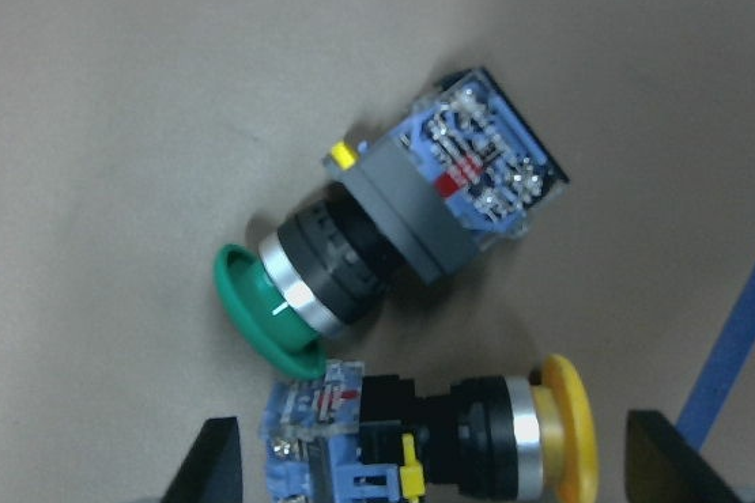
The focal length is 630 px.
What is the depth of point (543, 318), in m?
0.175
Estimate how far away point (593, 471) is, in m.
0.139
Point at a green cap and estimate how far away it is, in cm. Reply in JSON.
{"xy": [271, 325], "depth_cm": 14.5}
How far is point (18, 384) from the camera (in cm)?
18.1
